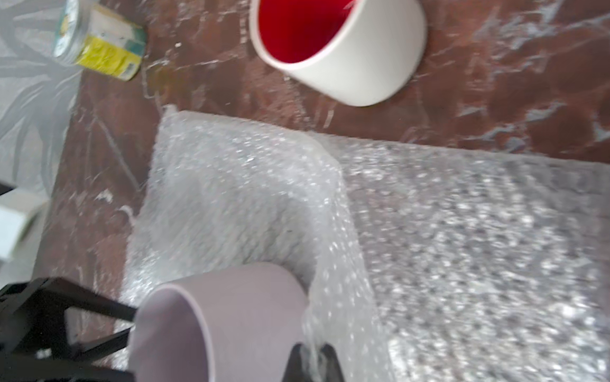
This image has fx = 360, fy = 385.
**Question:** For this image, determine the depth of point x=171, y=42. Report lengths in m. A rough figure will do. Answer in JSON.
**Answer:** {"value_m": 0.44}

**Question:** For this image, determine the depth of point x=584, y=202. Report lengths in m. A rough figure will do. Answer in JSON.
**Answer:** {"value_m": 0.17}

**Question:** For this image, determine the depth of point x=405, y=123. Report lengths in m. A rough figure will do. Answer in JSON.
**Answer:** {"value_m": 0.23}

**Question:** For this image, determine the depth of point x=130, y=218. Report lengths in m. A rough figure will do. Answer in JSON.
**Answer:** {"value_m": 0.45}

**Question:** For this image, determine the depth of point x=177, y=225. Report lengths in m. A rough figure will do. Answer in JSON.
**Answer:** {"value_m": 0.38}

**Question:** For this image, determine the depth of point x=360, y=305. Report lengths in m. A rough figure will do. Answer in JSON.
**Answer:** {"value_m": 0.10}

